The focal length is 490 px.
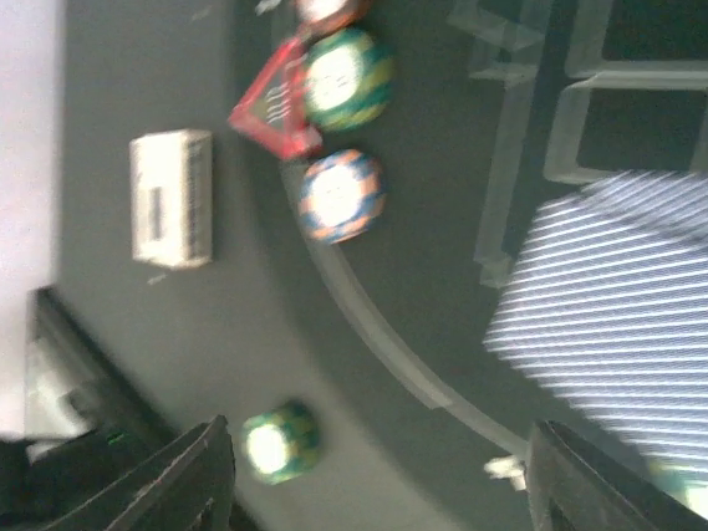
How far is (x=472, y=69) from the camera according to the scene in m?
0.195

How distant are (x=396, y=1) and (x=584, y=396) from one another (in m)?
0.183

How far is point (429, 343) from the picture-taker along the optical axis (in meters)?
0.219

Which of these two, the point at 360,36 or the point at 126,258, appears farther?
the point at 126,258

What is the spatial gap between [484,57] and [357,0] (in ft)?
0.223

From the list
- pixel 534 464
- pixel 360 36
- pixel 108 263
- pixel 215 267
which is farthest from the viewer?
pixel 108 263

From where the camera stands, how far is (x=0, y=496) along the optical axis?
0.349 m

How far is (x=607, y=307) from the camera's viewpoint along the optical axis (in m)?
0.165

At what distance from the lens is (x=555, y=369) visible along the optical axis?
0.180 meters

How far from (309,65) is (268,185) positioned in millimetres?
78

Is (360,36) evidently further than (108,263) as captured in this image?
No

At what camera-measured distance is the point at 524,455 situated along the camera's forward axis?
191mm

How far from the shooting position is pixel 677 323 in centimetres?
15.1

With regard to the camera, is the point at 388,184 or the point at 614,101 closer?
the point at 614,101

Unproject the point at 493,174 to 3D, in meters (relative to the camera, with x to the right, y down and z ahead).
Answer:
(0.055, -0.036, 0.192)

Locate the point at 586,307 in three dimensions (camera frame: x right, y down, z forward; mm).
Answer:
(83, 15, 170)

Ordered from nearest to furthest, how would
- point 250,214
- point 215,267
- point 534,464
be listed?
point 534,464
point 250,214
point 215,267

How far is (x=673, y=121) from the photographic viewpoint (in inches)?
5.85

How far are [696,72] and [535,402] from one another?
123 mm

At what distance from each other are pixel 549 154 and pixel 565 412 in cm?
9.6

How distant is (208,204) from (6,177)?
0.390m

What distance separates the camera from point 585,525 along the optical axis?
0.229 feet

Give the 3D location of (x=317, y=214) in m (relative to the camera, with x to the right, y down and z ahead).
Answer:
(-0.018, -0.025, 0.246)
